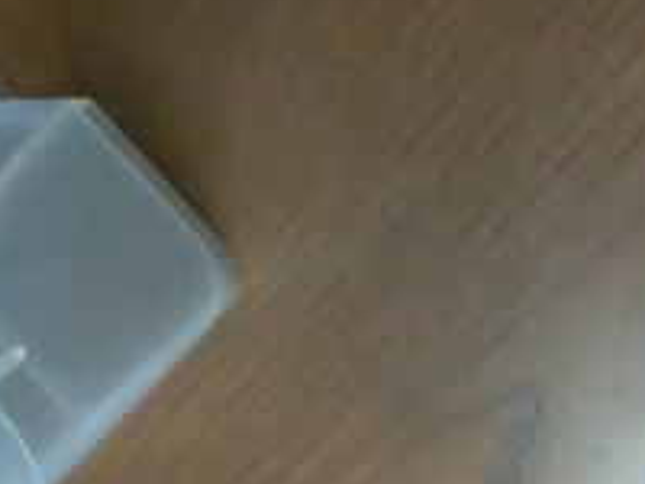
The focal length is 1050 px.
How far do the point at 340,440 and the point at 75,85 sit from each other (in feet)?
0.400

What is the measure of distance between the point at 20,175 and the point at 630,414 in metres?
0.184

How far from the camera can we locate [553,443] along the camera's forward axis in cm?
28.6

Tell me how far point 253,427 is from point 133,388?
0.037m

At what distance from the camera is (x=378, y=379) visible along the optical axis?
11.81 inches

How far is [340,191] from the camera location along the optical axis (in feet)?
0.951

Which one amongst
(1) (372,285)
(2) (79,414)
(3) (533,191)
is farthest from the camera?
(2) (79,414)

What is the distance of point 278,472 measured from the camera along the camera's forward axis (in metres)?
0.319

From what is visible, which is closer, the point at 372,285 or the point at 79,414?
the point at 372,285

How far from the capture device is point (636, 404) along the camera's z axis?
27.5 centimetres

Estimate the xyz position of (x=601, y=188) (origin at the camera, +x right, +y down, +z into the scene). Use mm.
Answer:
(72, -14, 265)

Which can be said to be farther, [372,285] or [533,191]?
[372,285]

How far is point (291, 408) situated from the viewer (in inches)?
12.28

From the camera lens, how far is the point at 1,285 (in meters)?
0.332

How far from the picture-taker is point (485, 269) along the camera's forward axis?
281mm

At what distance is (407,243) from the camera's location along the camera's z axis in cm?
28.7

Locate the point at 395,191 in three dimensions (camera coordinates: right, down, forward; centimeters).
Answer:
(2.0, -1.3, 28.4)

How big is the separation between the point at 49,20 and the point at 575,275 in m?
0.156

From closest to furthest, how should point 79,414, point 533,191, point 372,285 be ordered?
point 533,191
point 372,285
point 79,414

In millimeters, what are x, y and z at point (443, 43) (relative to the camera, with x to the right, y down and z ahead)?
(31, -50, 270)

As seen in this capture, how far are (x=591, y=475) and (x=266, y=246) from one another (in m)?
0.112

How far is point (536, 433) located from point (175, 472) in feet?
0.377

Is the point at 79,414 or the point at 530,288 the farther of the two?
the point at 79,414
